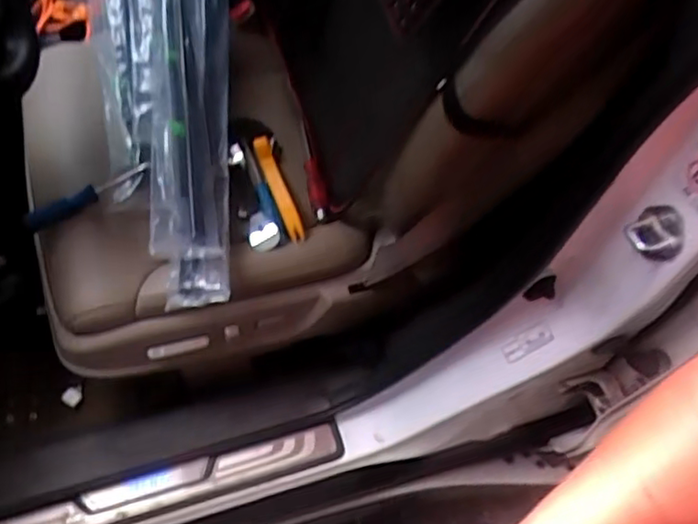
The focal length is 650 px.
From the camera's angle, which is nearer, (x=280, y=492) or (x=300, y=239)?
(x=300, y=239)

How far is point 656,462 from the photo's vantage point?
0.462 m

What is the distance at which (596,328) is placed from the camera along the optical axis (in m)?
0.774

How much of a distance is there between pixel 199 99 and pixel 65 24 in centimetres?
25.2

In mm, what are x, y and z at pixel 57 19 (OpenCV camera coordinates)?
(-466, -388, 1009)

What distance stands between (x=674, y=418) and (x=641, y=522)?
75 mm

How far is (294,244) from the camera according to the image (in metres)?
0.870

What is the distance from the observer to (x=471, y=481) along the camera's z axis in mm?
1156

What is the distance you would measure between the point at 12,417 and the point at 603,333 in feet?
2.775

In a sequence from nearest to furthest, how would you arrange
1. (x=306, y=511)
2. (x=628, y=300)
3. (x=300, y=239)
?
(x=628, y=300)
(x=300, y=239)
(x=306, y=511)

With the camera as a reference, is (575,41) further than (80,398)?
No

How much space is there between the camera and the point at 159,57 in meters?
0.968

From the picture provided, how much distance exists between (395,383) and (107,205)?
0.475 meters

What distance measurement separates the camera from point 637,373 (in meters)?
0.890

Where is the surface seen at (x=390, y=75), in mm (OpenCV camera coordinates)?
(54, -253, 904)

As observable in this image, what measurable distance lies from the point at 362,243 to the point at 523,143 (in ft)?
0.871

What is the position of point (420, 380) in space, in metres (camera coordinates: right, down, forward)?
(0.100, 0.169, 0.942)

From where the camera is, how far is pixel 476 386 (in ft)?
2.952

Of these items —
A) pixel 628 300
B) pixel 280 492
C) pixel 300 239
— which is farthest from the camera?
pixel 280 492

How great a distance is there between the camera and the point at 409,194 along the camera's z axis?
2.528ft

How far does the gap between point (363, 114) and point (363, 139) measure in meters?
0.036

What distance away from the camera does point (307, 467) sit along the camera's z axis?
38.52 inches

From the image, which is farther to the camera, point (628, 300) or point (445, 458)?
point (445, 458)
